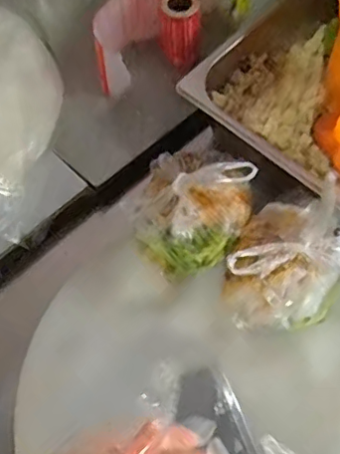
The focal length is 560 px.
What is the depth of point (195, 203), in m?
0.58
